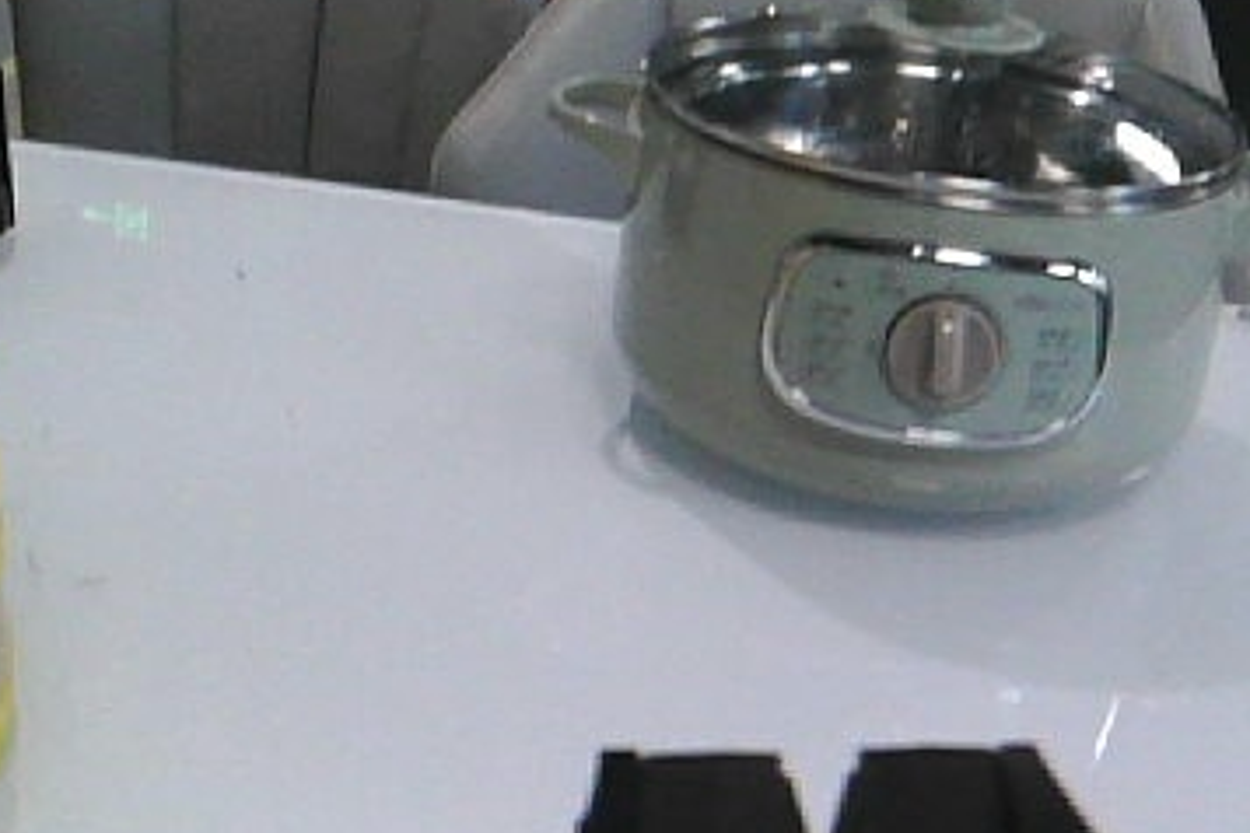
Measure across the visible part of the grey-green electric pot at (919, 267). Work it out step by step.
True span ≈ 17.6 cm
Edges: (897, 504), (947, 48)
Apparent span = √((947 - 897)² + (504 - 48)²) = 459 px
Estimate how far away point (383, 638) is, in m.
0.549
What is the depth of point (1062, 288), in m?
0.590
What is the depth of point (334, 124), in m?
1.546
